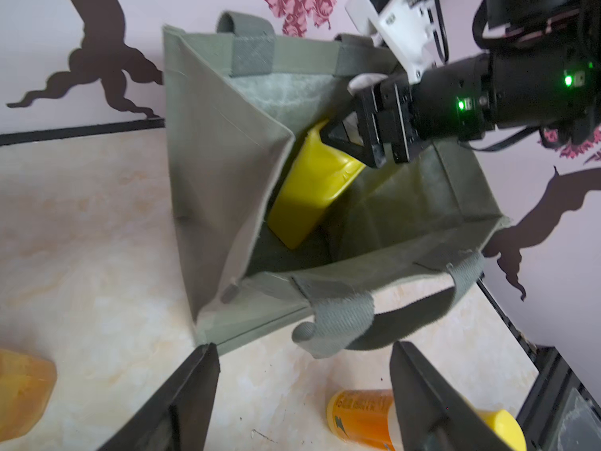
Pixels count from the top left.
For alignment with the yellow AXE pump bottle at x=310, y=191, would you move the gripper left or right?
1: left 2: right
2
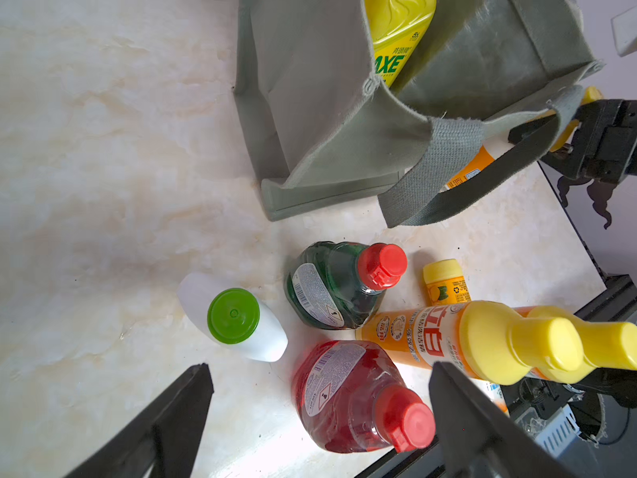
For alignment with the white green-capped bottle at x=237, y=320, would you move the gripper left or right?
1: left 2: right
1
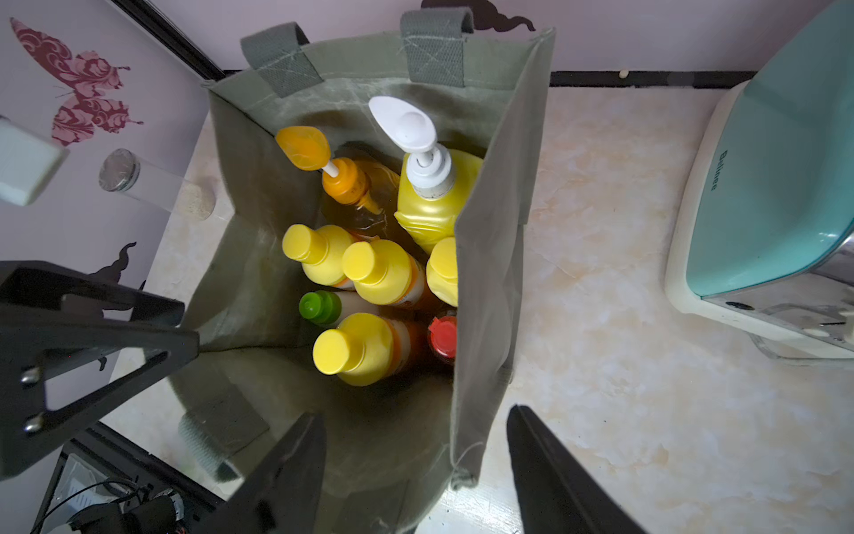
For alignment with the teal-and-cream toaster at x=761, y=208, would you move the gripper left or right?
1: right 2: left
1
